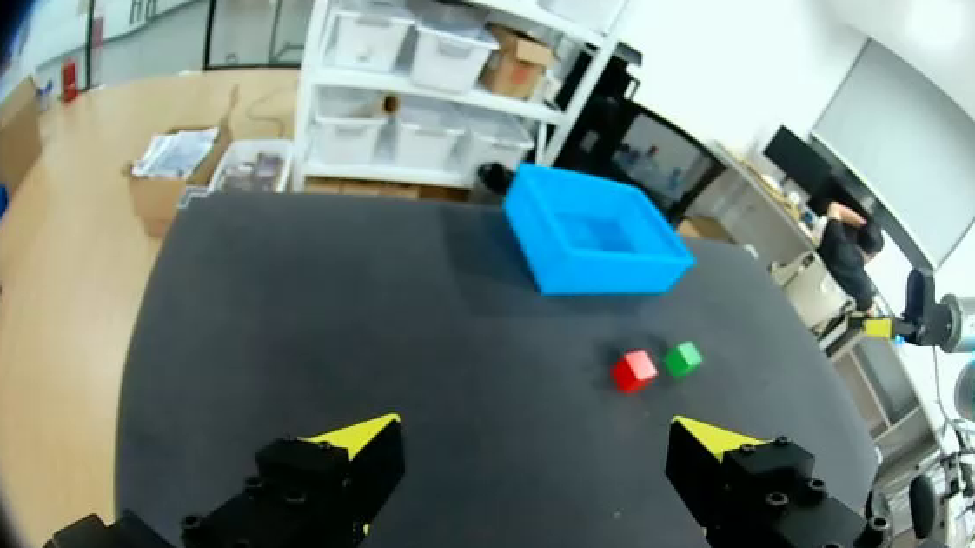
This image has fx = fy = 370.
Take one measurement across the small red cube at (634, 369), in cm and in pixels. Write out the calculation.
Physical span: about 4.5 cm
Edges: (615, 383), (651, 359)
Span in pixels = sqrt((651 - 615)^2 + (383 - 359)^2) = 43 px
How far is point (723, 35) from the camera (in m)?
1.765
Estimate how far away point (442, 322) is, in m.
0.323
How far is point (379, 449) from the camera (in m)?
0.091
